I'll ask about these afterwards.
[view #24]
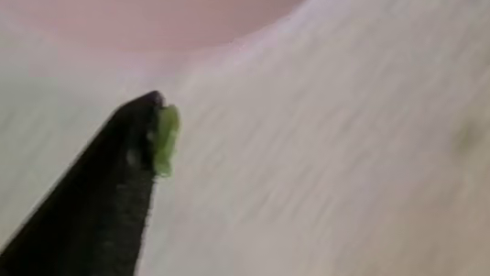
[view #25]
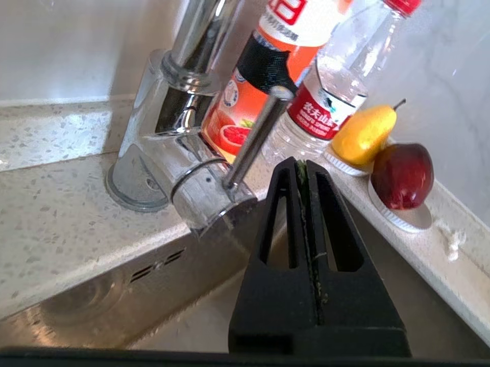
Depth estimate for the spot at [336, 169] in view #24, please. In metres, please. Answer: 0.186
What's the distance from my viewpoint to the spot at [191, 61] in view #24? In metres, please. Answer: 0.188
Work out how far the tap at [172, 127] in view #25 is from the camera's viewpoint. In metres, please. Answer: 0.208
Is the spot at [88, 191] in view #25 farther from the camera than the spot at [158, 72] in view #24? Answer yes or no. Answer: yes
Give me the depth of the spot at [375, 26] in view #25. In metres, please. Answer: 0.275
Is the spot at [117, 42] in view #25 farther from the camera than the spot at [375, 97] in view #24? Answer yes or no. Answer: yes
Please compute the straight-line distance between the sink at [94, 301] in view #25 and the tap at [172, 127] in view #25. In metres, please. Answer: 0.133
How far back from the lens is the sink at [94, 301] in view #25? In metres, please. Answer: 0.235
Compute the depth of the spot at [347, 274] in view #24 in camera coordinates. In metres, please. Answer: 0.200
